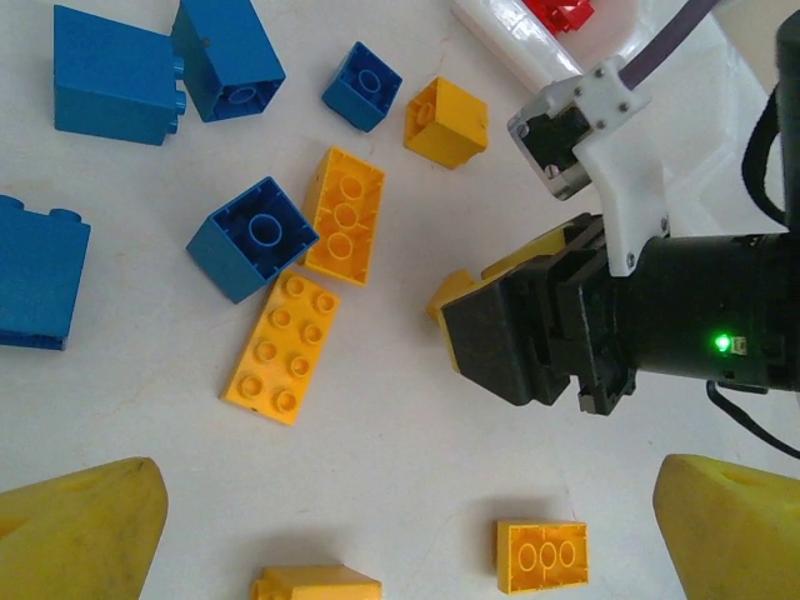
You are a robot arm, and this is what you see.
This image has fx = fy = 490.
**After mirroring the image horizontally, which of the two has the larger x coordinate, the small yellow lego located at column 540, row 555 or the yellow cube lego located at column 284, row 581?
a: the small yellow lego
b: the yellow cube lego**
b

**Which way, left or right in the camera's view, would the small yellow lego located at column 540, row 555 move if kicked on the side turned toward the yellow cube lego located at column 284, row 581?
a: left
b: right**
b

